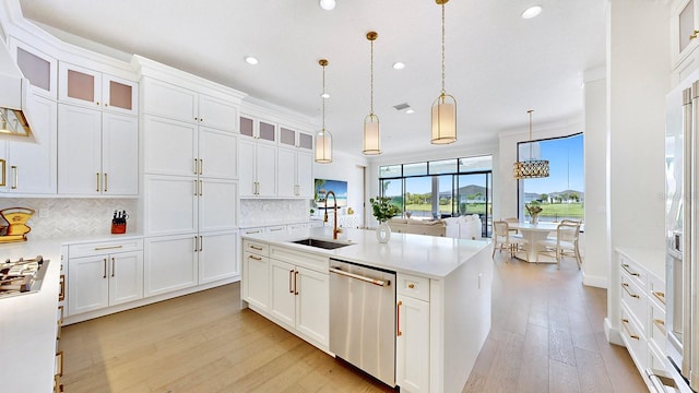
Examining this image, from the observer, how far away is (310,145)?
5430 millimetres

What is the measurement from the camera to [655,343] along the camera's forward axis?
1.66 m

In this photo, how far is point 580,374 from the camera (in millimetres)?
1922

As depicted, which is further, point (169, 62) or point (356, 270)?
point (169, 62)

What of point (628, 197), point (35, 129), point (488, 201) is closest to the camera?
point (35, 129)

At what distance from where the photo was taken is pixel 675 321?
104 cm

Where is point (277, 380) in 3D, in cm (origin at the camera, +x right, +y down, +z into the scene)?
(-52, 135, 188)

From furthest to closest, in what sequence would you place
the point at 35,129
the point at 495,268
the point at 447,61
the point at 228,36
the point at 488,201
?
the point at 488,201
the point at 495,268
the point at 447,61
the point at 228,36
the point at 35,129

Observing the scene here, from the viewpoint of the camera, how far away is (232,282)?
396 centimetres

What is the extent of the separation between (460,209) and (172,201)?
7824mm

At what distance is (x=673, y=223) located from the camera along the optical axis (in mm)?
1046

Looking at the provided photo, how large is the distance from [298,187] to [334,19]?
3.21m

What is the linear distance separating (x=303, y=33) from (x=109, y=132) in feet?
8.28

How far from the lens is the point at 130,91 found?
3.15 m

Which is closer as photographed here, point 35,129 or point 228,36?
point 35,129

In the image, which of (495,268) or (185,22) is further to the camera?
(495,268)

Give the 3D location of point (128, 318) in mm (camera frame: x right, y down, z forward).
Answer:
(-2433, 1340, 2826)

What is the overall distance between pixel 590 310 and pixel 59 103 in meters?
6.25

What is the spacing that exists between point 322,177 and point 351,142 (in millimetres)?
1524

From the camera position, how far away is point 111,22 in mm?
2578

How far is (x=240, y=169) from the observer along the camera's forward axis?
4.23 m

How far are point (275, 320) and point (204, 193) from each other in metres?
2.08

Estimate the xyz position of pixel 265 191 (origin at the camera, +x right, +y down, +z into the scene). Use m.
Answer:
(-1.50, -0.09, 4.62)
